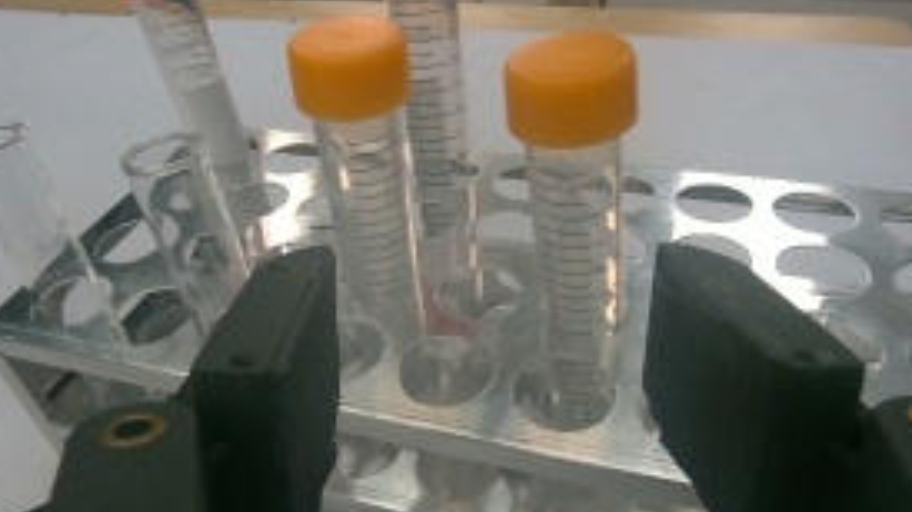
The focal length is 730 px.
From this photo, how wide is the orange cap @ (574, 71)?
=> 0.8 inches
